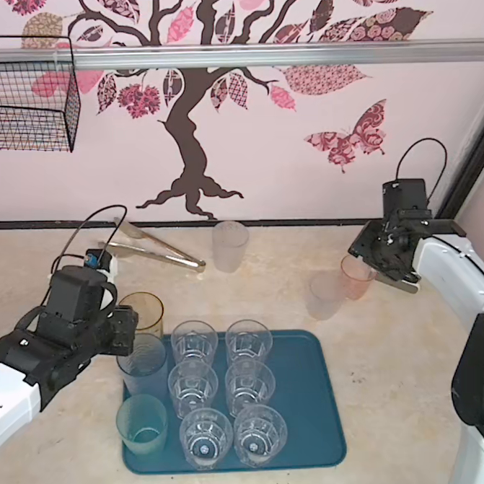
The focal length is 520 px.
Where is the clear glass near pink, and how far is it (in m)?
(195, 341), 1.008 m
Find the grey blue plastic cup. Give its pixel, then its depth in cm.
(141, 374), 92.6 cm
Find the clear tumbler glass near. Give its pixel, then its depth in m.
(246, 383), 0.942 m
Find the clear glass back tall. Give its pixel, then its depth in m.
(230, 238), 1.123 m
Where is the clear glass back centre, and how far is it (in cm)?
(260, 433), 89.8 cm
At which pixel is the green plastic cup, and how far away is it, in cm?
(141, 419), 86.8 cm
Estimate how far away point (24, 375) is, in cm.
54.0
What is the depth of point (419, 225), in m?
0.726
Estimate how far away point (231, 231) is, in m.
1.127
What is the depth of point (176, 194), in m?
1.215
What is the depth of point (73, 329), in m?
0.600
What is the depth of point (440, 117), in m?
1.094
